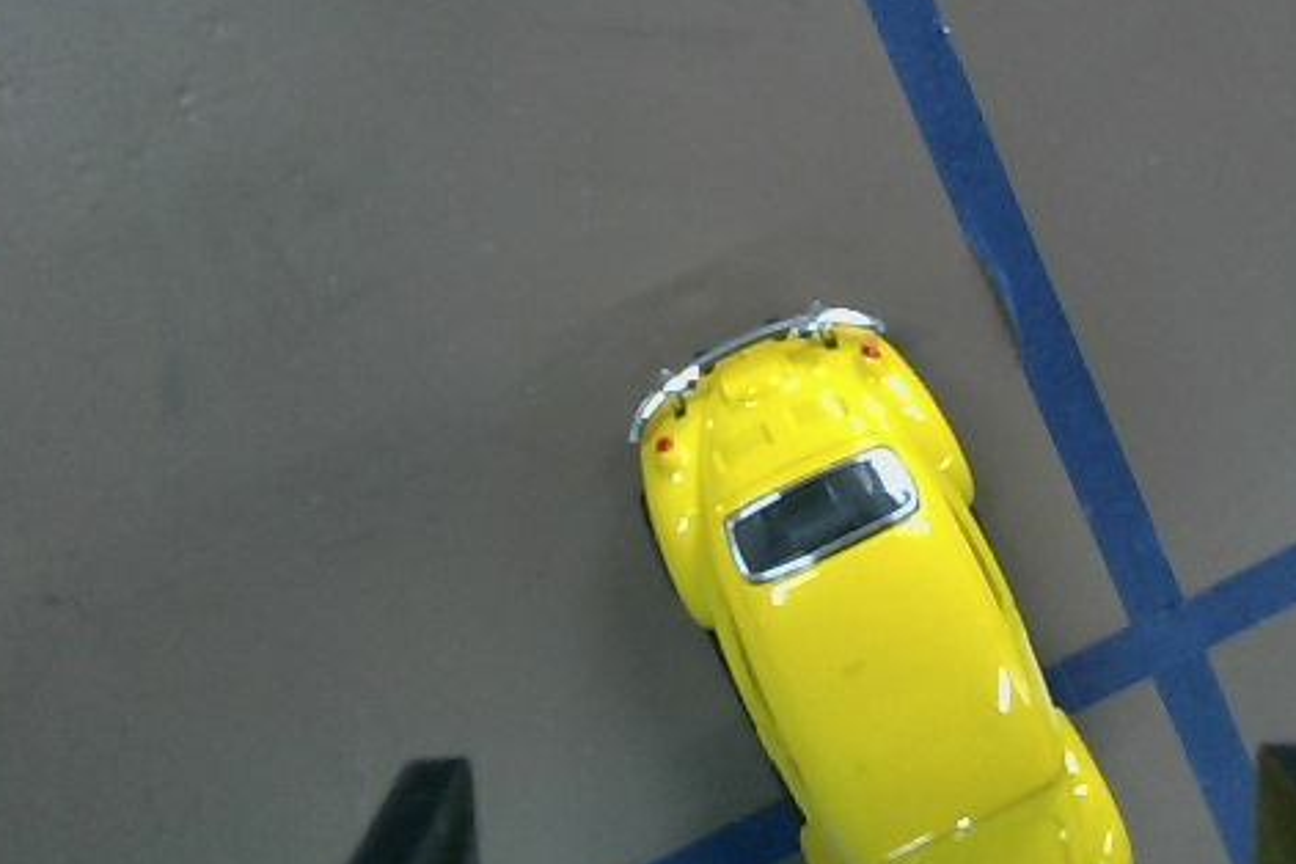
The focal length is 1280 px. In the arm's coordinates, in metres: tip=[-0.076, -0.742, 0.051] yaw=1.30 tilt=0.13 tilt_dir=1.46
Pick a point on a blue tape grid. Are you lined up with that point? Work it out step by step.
Blue tape grid: at (1170, 636)
Going straight down, the gripper lands at: (843, 751)
Offset right in the picture ≈ 0.062 m
Offset up in the picture ≈ -0.002 m
Picture right, in the arm's axes = (cos(yaw), sin(yaw)) = (cos(1.30), sin(1.30)) = (0.267, 0.964)
Picture up, in the arm's axes = (-sin(yaw), cos(yaw)) = (-0.964, 0.267)
Move = offset right × picture right + offset up × picture up = 0.062 × (0.267, 0.964) + (-0.002) × (-0.964, 0.267) = (0.018, 0.059) m
New position = tip + move = (-0.076, -0.742) + (0.018, 0.059) = (-0.058, -0.683) m
Distance to move = √(0.018² + 0.059²) = 0.062 m
Lined up (within 0.02 m)? 0.062 ≥ 0.02, so no
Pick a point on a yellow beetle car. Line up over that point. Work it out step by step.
Yellow beetle car: at (802, 463)
Going straight down, the gripper lands at: (843, 751)
Offset right in the picture ≈ -0.004 m
Offset up in the picture ≈ 0.036 m
Picture right, in the arm's axes = (cos(yaw), sin(yaw)) = (cos(1.30), sin(1.30)) = (0.267, 0.964)
Picture up, in the arm's axes = (-sin(yaw), cos(yaw)) = (-0.964, 0.267)
Move = offset right × picture right + offset up × picture up = -0.004 × (0.267, 0.964) + 0.036 × (-0.964, 0.267) = (-0.036, 0.006) m
New position = tip + move = (-0.076, -0.742) + (-0.036, 0.006) = (-0.112, -0.736) m
Distance to move = √((-0.036)² + 0.006²) = 0.036 m
Already lined up (within 0.02 m)? 0.036 ≥ 0.02, so no
